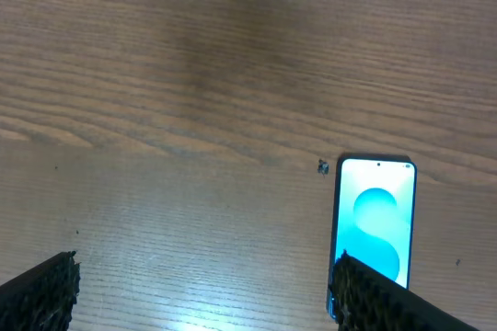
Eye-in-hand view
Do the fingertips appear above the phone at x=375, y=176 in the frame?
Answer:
No.
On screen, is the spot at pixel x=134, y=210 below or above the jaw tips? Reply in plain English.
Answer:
The spot at pixel x=134, y=210 appears above the jaw tips in the photo.
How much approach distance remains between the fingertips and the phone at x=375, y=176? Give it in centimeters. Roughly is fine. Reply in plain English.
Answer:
In the gripper's forward direction, the gap from the tips to the phone at x=375, y=176 measures 18 centimeters.
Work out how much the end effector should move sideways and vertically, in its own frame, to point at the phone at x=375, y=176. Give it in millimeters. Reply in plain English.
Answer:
Aligning the claw with the phone at x=375, y=176 in the gripper's own frame takes 161 millimeters right and 61 millimeters down.
